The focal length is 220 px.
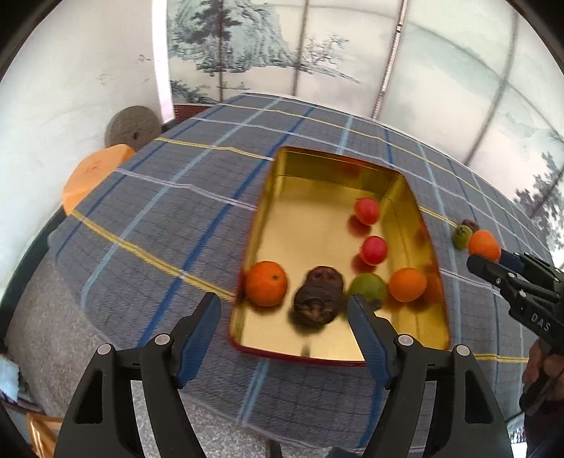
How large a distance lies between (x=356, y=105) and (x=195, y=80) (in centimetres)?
107.3

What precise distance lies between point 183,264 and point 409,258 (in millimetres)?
248

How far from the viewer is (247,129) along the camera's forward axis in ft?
1.260

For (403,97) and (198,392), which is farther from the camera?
(403,97)

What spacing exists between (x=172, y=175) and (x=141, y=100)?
148.3 centimetres

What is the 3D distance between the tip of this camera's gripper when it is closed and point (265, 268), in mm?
44

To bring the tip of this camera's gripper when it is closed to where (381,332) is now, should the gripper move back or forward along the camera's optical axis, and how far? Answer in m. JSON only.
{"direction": "back", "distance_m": 0.054}

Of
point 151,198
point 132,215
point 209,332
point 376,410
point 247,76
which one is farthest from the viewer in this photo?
point 247,76

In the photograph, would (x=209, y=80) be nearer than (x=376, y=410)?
No

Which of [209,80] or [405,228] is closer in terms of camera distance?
[405,228]

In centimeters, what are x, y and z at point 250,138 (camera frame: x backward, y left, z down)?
(-36.1, 5.9, -18.2)

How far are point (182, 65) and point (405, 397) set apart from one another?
1733 millimetres

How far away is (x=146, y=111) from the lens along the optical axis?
1094 mm

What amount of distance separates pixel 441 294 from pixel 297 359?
0.457 feet

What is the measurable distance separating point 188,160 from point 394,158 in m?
0.393

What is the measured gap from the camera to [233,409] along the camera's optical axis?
127 millimetres

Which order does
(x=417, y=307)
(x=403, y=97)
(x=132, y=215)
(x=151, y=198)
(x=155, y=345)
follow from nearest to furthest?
1. (x=155, y=345)
2. (x=417, y=307)
3. (x=132, y=215)
4. (x=151, y=198)
5. (x=403, y=97)

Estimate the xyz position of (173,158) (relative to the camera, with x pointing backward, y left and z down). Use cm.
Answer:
(-31.0, 18.1, -13.4)

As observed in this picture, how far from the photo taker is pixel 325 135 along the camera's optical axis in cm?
39.9

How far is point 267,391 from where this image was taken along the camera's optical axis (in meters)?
0.140

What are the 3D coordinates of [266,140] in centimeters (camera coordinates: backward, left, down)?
(-36.1, 3.0, -17.7)

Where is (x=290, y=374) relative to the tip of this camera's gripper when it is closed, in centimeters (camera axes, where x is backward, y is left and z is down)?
(-1.9, -0.7, 7.5)

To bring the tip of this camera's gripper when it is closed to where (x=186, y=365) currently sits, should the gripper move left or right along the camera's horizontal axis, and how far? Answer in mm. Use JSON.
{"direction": "left", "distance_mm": 36}

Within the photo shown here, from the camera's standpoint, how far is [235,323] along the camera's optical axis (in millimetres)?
135

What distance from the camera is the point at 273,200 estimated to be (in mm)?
262

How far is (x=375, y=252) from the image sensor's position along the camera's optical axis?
0.202m

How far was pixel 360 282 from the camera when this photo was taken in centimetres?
17.5
